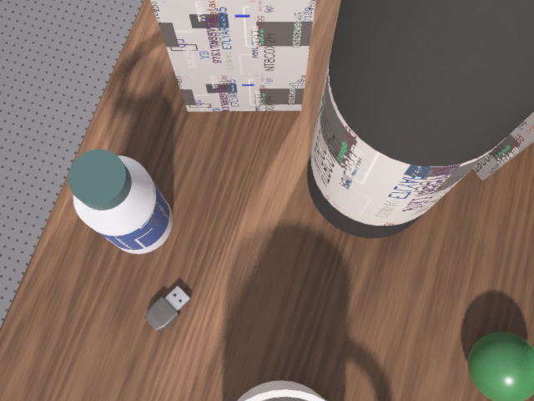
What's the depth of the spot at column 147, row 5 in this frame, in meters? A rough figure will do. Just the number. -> 0.44
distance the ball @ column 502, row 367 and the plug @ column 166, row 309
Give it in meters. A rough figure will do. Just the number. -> 0.21
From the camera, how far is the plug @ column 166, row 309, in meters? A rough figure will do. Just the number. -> 0.38
